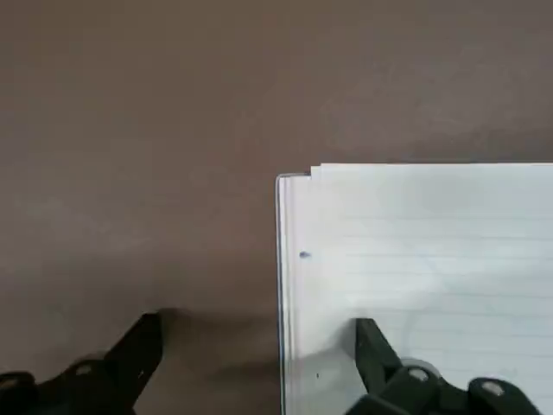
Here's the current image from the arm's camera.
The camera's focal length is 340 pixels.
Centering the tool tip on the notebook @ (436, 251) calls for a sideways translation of 0.076 metres to the right.
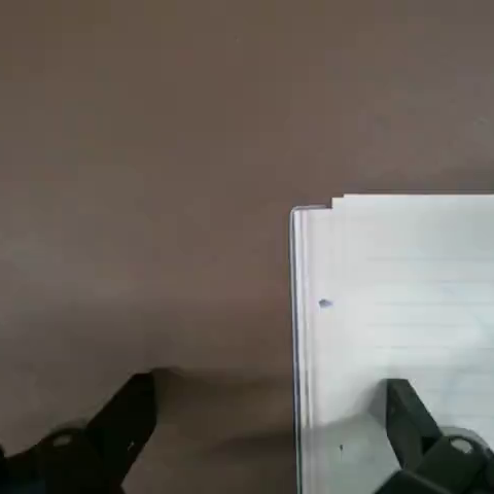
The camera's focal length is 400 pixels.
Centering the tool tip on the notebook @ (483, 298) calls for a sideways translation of 0.076 metres to the right.
